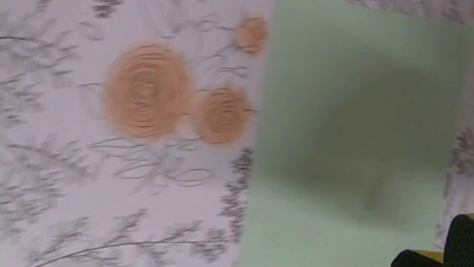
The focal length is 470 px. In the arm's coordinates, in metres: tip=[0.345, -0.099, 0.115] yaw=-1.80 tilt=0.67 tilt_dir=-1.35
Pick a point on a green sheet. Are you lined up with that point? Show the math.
Green sheet: pixel (353, 126)
Where the gripper would land if lowered vertically: (56, 121)
Error right in the image: about 0.171 m
Error up in the image: about -0.035 m
Image right, in the arm's axes = (cos(yaw), sin(yaw)) = (cos(-1.80), sin(-1.80)) = (-0.227, -0.974)
Image up, in the arm's axes = (-sin(yaw), cos(yaw)) = (0.974, -0.227)
Move = error right * image right + error up * image up = 0.171 * (-0.227, -0.974) + (-0.035) * (0.974, -0.227) = (-0.073, -0.159) m
Target = tip + move = (0.345, -0.099) + (-0.073, -0.159) = (0.272, -0.258) m
Distance to move = sqrt((-0.073)^2 + (-0.159)^2) = 0.175 m
Lined up (within 0.02 m)? 0.175 >= 0.02, so no
